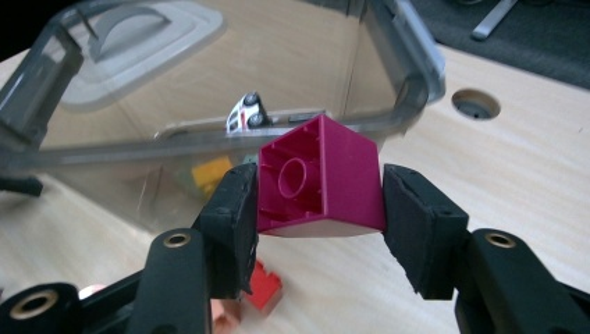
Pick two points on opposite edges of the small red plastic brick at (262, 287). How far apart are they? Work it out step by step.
True size ≈ 2.3 cm
Edge pixels: (250, 302), (274, 273)
Size in the image = sqrt((274 - 250)^2 + (302 - 273)^2) = 38 px
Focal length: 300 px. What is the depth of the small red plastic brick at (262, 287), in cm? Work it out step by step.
Distance from the camera = focal length * true size / size in the image = 300 * 2.3 / 38 = 18.2 cm
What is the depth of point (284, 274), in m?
0.232
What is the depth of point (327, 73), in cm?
28.9
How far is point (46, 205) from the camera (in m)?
0.278
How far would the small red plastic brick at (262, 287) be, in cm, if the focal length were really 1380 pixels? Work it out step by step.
Distance from the camera = focal length * true size / size in the image = 1380 * 2.3 / 38 = 83.5 cm
